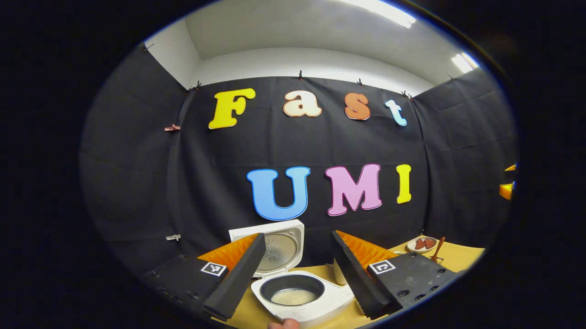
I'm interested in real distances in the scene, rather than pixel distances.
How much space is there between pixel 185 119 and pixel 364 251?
1150 millimetres

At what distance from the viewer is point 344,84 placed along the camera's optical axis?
35.14 inches

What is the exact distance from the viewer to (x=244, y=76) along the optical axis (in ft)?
3.036

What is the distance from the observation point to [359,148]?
31.55 inches

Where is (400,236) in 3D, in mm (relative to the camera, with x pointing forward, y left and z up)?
(698, -732, -538)

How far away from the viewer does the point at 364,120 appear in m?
0.841

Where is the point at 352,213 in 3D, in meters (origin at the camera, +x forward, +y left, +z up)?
(0.732, -0.326, -0.292)

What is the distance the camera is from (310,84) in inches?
34.80

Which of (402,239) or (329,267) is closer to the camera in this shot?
(329,267)

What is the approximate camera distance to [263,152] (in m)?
0.777

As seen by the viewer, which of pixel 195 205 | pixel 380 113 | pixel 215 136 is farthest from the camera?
pixel 380 113

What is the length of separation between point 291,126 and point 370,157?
20.33 inches

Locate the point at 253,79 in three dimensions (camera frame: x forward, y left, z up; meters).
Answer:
(0.884, 0.301, 0.747)

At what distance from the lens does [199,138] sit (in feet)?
2.488

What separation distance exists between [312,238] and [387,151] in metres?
0.754

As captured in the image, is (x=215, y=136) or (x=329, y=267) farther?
(x=215, y=136)

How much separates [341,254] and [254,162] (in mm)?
716

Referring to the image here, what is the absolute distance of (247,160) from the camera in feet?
2.500

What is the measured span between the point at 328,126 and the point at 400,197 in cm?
70.1

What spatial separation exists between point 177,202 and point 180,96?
2.825 ft

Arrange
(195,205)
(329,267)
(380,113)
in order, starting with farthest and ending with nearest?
1. (380,113)
2. (195,205)
3. (329,267)

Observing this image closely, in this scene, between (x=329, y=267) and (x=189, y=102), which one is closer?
(x=329, y=267)

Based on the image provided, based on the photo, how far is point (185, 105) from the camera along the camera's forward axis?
77.3 centimetres
